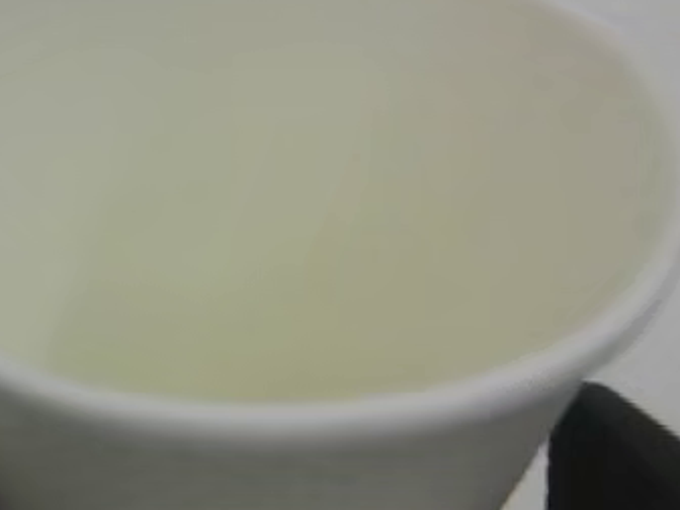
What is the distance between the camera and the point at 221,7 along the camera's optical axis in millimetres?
122

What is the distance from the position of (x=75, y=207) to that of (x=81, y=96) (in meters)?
0.014

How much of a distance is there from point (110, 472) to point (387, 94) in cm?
7.1

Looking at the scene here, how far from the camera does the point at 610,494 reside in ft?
0.323

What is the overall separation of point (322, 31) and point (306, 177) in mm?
20

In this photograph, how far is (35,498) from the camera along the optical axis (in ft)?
0.267

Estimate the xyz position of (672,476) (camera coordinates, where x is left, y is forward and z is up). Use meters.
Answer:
(-0.029, 0.092, -0.019)

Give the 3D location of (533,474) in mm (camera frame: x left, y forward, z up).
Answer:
(-38, 208, -44)

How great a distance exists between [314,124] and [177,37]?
2.2 centimetres

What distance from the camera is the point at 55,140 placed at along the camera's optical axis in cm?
11.3

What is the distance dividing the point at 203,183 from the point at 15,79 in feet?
0.105

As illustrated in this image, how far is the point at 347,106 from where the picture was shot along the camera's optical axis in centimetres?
12.9

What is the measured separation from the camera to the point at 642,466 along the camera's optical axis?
9.5 cm

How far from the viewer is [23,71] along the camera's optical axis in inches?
4.21

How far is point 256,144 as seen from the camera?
0.428 feet

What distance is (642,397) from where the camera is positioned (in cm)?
22.7

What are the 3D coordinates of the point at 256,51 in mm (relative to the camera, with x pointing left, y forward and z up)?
(11, 126, 26)
